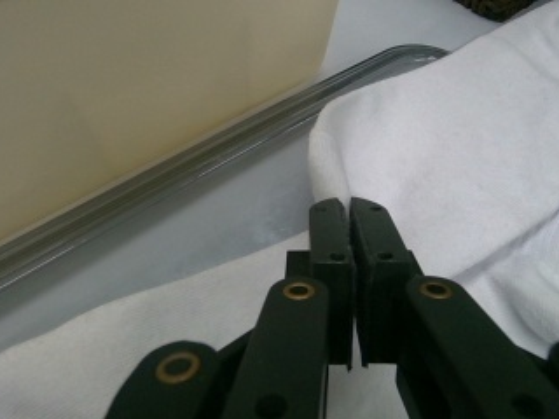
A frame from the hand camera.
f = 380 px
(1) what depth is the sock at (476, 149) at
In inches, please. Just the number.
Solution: 5.5
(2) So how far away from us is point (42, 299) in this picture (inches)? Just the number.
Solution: 4.8
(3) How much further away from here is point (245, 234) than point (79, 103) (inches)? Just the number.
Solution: 1.2
